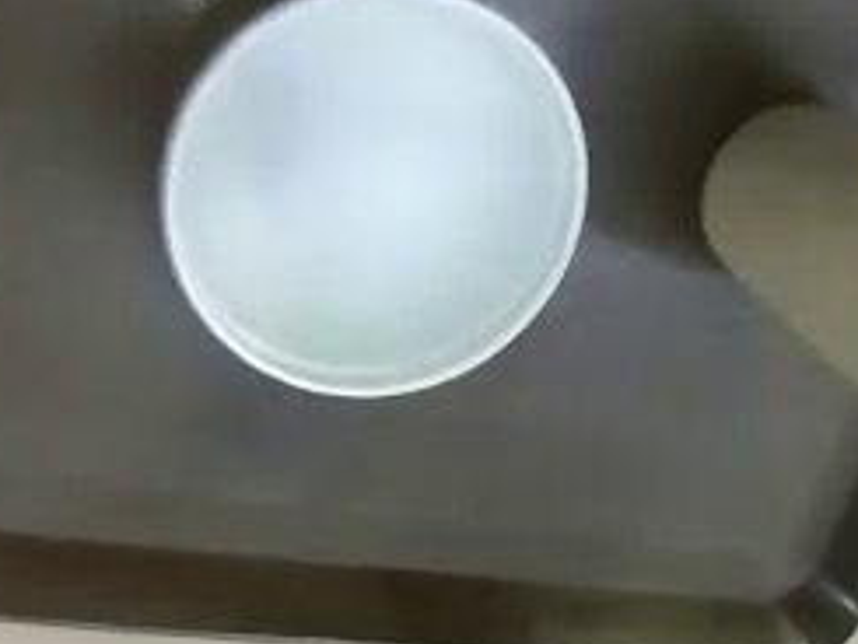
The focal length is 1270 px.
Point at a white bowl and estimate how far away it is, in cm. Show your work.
Pixel: (376, 173)
Edges: (221, 340), (526, 35)
Span in pixels = sqrt((526 - 221)^2 + (340 - 35)^2) = 431 px
Physical span: about 11.6 cm
Depth = focal length * physical span / span in pixels = 1270 * 11.6 / 431 = 34.2 cm
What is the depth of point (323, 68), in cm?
33.6
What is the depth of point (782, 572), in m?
0.528
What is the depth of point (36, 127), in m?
0.331
